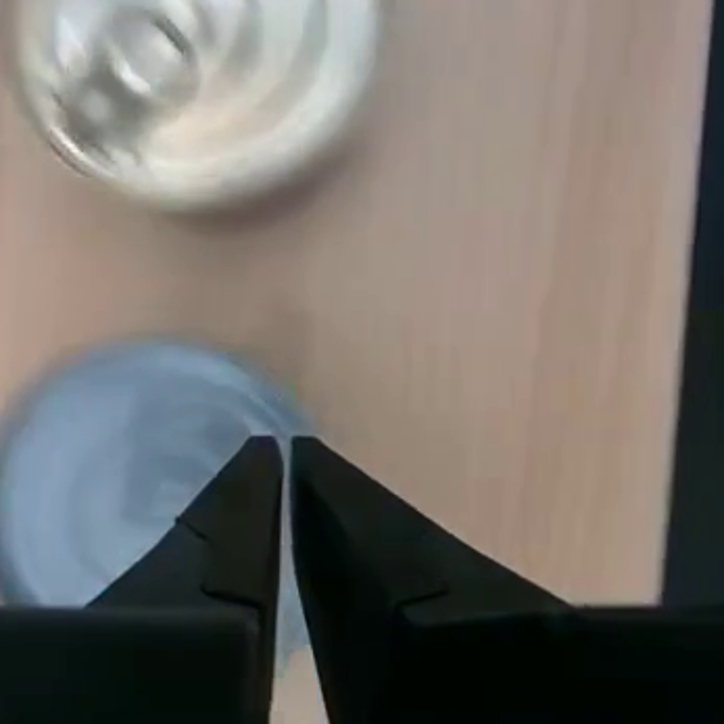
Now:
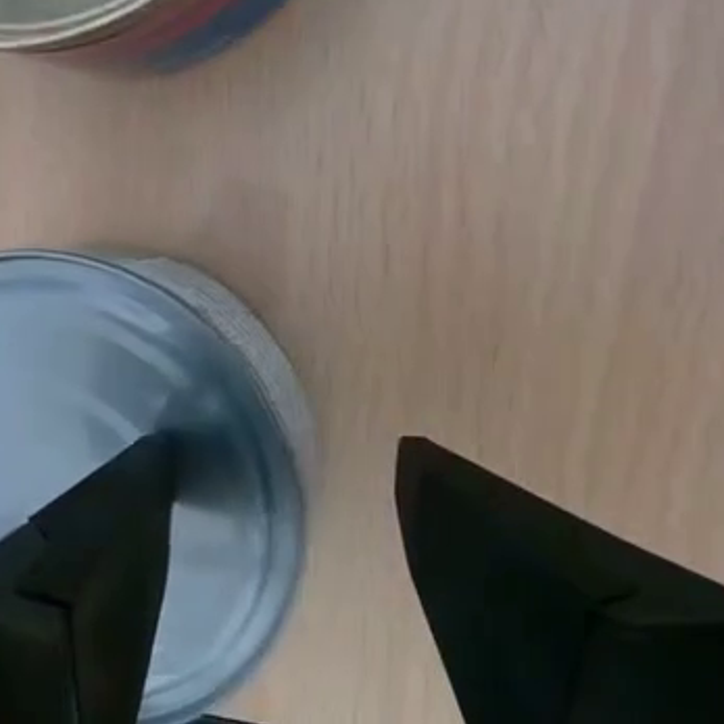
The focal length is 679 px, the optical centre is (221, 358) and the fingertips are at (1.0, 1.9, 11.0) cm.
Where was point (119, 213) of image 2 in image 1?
[187, 322]
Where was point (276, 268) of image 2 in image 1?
[302, 366]
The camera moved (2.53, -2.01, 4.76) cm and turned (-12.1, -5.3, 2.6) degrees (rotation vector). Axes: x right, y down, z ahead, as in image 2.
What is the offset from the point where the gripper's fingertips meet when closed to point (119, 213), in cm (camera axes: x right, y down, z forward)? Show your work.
Same point in image 1: (187, 322)
Lens distortion: small
Without the rotation = (187, 322) rotated by (12.1, 5.3, -2.6) degrees = (245, 175)
Disparity in x = 245 - 119 = 126 px
Pixels from centre = 245 - 221 = 24 px
Depth = (focal length · move right - pixels from centre · move ahead) / disparity = (679 · 2.53 - 24 · 4.76) / 126 = (1717.87 - 114.24) / 126 = 1603.63 / 126 = 12.7 cm
Right of the camera = (x - centre x) · depth / focal length = (119 - 221) · 12.7 / 679 = -1.9 cm
Down from the camera = (y - centre y) · depth / focal length = (213 - 358) · 12.7 / 679 = -2.7 cm
From the fingertips = (right, down, depth) - fingertips = (-1.9, -2.7, 12.7) - (1.0, 1.9, 11.0) = (-2.9, -4.6, 1.7) cm
Would the fingertips close on that exact spot? no
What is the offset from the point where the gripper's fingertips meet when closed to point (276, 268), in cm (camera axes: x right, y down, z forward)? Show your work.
Same point in image 1: (302, 366)
Lens distortion: small
Without the rotation = (302, 366) rotated by (12.1, 5.3, -2.6) degrees = (366, 214)
Disparity in x = 366 - 276 = 90 px
Pixels from centre = 366 - 221 = 145 px
Depth = (focal length · move right - pixels from centre · move ahead) / disparity = (679 · 2.53 - 145 · 4.76) / 90 = (1717.87 - 690.2) / 90 = 1027.67 / 90 = 11.4 cm
Right of the camera = (x - centre x) · depth / focal length = (276 - 221) · 11.4 / 679 = 0.9 cm
Down from the camera = (y - centre y) · depth / focal length = (268 - 358) · 11.4 / 679 = -1.5 cm
From the fingertips = (right, down, depth) - fingertips = (0.9, -1.5, 11.4) - (1.0, 1.9, 11.0) = (-0.1, -3.4, 0.4) cm
Would the fingertips close on that exact spot? no
